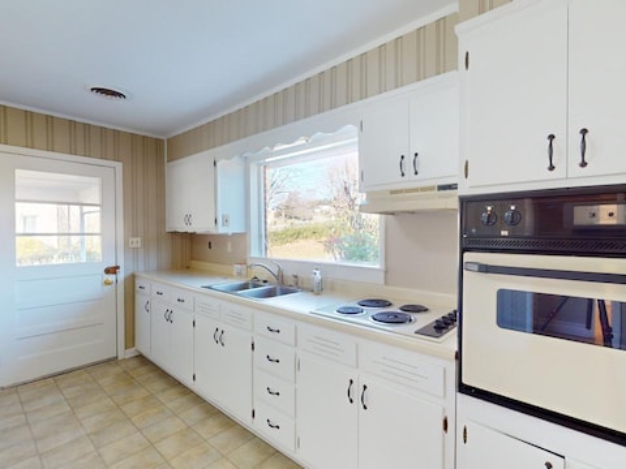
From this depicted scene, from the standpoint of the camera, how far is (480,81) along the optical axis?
117 cm

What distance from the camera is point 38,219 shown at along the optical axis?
11.1ft

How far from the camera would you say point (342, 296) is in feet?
7.55

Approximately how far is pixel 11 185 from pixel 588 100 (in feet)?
13.5

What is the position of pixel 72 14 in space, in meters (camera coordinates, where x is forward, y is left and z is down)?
(1.89, 1.20, -1.12)

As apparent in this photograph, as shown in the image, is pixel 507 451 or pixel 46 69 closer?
pixel 507 451

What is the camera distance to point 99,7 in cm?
180

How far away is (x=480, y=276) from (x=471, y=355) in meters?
0.29

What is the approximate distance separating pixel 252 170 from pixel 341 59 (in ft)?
4.80

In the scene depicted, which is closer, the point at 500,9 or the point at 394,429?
the point at 500,9

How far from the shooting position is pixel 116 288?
3.81 metres

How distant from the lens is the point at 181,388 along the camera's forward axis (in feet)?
10.1

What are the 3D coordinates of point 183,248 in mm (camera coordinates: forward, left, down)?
(4249, 1502, 162)

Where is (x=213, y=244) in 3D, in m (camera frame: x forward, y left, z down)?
(3.83, 1.05, 0.11)

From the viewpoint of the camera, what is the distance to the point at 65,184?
139 inches

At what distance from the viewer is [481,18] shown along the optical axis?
1.16 metres

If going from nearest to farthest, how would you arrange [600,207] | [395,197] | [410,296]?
[600,207]
[395,197]
[410,296]

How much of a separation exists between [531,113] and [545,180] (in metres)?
0.23

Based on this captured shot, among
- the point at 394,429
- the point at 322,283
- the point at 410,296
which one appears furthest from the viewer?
the point at 322,283

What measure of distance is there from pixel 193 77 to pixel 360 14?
1346 millimetres

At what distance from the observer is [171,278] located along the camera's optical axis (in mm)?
3357

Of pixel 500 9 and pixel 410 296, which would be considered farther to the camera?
pixel 410 296

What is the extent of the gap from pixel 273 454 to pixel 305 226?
1617mm
